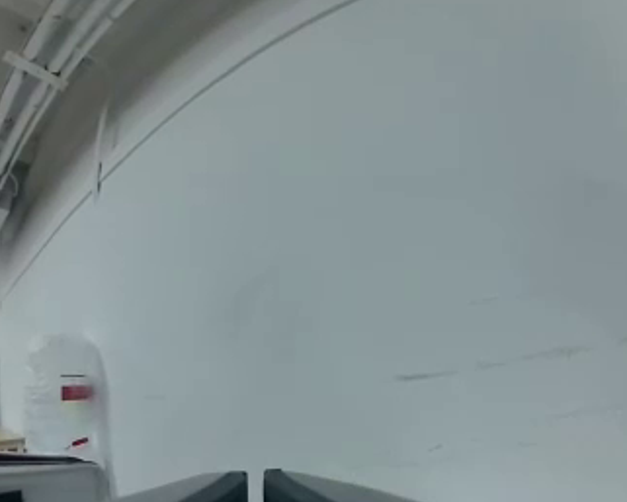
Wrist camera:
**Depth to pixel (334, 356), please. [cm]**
55.0

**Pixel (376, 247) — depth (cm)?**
59.0

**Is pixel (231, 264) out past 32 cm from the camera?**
yes

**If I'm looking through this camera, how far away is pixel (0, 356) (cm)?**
188.3

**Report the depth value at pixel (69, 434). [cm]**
70.2

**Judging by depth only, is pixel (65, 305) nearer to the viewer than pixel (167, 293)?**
no

